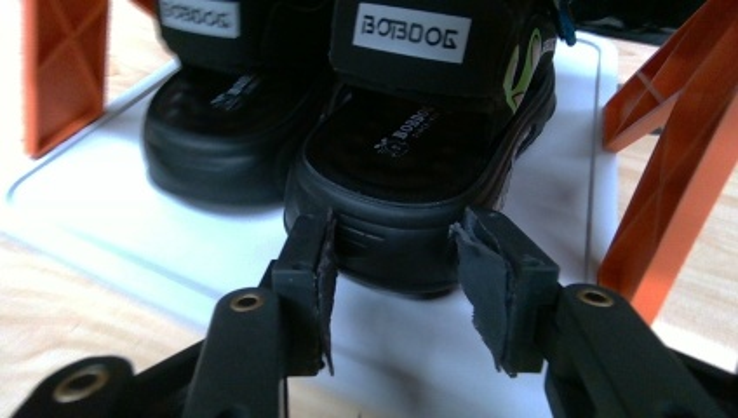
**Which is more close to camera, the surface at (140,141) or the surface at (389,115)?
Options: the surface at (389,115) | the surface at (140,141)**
the surface at (389,115)

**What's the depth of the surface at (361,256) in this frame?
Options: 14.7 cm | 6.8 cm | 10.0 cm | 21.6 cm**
10.0 cm

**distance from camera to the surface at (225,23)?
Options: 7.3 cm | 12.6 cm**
12.6 cm

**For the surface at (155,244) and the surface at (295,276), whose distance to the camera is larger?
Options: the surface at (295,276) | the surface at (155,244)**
the surface at (155,244)

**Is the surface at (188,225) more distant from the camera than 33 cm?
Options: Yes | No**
No

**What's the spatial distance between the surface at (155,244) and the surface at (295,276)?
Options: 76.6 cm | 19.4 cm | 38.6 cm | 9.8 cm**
9.8 cm

